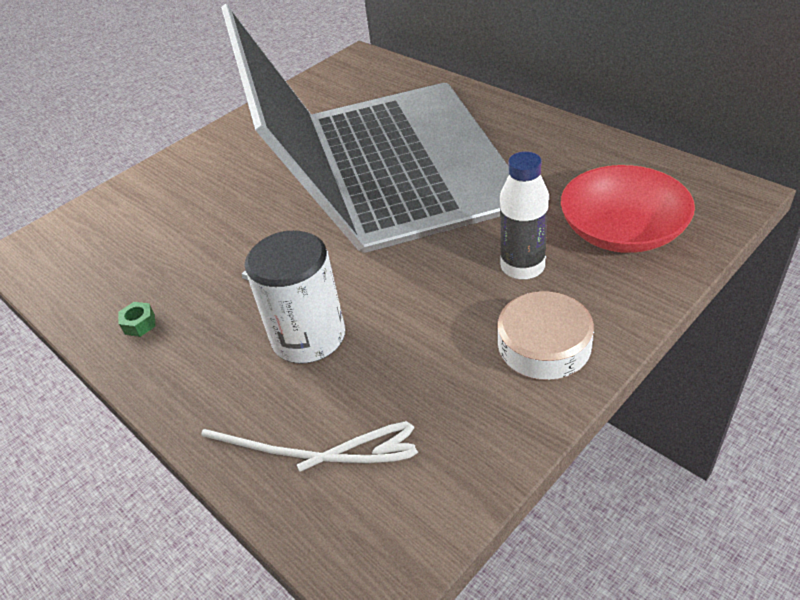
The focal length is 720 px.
Q1. Judging from the image, how far is the spot at 511,209 from the nut at pixel 137,319? Use inches.
A1. roughly 15.4 inches

Q2. Judging from the image, how far is the spot at 10,66 from the spot at 571,217? Use inches.
A2. roughly 108.0 inches

Q3. Judging from the image, how far is the can at pixel 296,295 from the bottle at pixel 523,217? Use inches.
A3. roughly 9.0 inches

